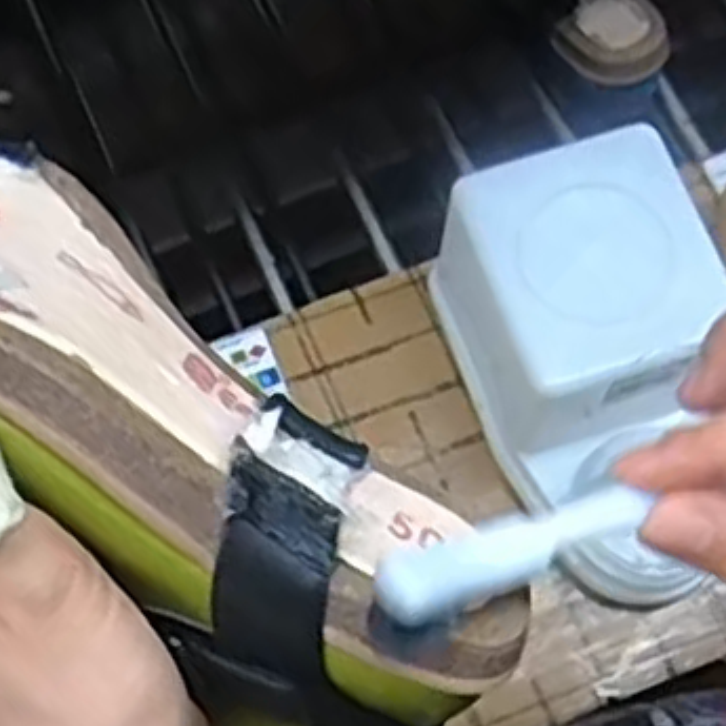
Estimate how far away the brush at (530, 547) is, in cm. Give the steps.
Opposite edges: (375, 599), (647, 514)
Real size parallel to the image plane: about 5.8 cm
Size in pixels = sqrt((647 - 375)^2 + (599 - 514)^2) = 285 px
Focal length: about 1210 px
Depth = focal length * real size / size in pixels = 1210 * 5.8 / 285 = 24.6 cm
